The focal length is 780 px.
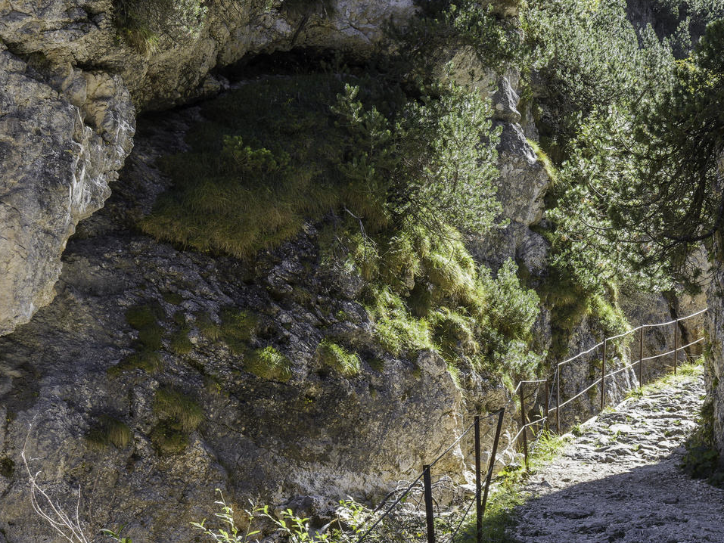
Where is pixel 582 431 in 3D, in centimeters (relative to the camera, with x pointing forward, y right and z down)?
(1454, 410, 298)

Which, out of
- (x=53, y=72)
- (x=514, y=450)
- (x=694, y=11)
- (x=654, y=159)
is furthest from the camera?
(x=694, y=11)

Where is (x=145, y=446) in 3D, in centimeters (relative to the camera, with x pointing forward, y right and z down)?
(1070, -299, 242)

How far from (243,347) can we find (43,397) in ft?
10.2

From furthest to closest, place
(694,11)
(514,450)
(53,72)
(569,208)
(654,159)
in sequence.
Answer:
1. (694,11)
2. (569,208)
3. (514,450)
4. (654,159)
5. (53,72)

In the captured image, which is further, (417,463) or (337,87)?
(337,87)

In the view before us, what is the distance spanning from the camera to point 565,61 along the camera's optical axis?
20.3 metres

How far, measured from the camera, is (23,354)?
10874 millimetres

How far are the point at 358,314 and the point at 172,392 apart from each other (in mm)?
3726

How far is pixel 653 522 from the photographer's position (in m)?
8.33

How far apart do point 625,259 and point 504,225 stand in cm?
264

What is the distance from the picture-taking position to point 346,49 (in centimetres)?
1673

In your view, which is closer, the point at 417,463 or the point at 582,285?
the point at 417,463

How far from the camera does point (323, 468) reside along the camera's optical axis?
479 inches

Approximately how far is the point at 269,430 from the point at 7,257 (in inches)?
178

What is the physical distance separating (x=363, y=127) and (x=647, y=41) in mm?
17144

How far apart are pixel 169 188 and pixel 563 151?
11.3 metres

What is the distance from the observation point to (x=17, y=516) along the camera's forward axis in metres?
9.67

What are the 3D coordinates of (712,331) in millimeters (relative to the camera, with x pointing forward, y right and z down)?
(11497, 5134, 885)

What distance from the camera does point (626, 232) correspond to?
13425 millimetres

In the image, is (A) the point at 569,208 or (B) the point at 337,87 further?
(A) the point at 569,208

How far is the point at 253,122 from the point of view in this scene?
14687 millimetres

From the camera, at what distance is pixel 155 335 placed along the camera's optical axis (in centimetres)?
1168
